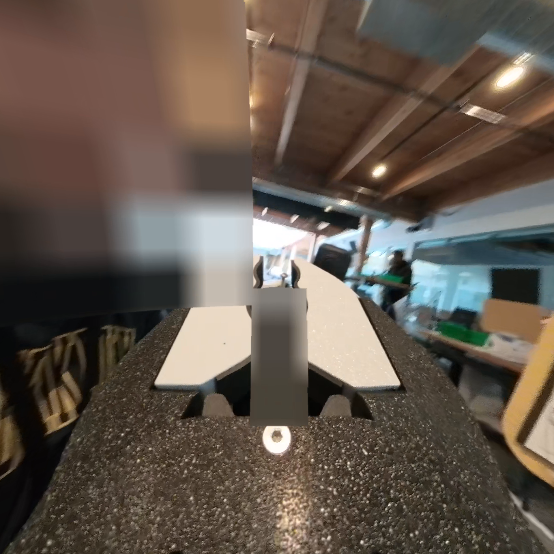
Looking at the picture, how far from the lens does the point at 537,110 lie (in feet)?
7.919

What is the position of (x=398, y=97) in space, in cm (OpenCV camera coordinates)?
(143.3, -212.7, 275.2)

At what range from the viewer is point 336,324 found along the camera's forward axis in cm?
8.1

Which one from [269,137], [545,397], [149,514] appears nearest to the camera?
[149,514]

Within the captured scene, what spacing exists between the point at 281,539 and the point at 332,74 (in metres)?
3.805

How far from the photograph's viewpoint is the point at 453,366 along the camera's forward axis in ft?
6.763

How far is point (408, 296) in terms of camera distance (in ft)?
10.922

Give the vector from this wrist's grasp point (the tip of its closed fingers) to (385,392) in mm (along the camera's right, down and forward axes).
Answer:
(29, 40, -82)

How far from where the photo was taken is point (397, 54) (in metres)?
2.398

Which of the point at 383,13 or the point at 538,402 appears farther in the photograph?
the point at 383,13

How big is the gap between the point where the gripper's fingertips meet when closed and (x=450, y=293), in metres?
5.707

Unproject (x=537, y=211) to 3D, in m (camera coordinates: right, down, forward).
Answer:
(3.808, -0.951, 3.395)

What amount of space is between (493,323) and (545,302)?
8.597 ft

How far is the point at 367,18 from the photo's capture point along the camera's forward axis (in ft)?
4.593

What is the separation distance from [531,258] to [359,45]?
13.013ft

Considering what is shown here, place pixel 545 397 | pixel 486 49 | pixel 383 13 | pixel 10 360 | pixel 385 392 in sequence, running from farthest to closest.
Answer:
pixel 486 49 > pixel 383 13 > pixel 545 397 > pixel 10 360 > pixel 385 392

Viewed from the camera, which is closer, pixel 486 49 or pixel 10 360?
pixel 10 360

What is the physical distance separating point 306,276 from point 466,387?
2.957 m

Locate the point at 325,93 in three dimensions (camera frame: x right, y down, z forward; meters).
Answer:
(0.656, -2.469, 3.120)

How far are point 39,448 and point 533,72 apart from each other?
4063 millimetres

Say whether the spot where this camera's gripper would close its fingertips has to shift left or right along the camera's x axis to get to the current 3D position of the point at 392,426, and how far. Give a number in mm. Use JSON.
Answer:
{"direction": "right", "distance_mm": 27}

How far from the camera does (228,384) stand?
66mm

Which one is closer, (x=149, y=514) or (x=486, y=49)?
(x=149, y=514)

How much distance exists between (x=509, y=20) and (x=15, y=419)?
2416mm

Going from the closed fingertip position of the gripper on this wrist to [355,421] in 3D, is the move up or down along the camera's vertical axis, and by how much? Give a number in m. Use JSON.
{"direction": "down", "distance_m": 0.042}

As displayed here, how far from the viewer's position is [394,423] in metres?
0.054

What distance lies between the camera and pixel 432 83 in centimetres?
225.5
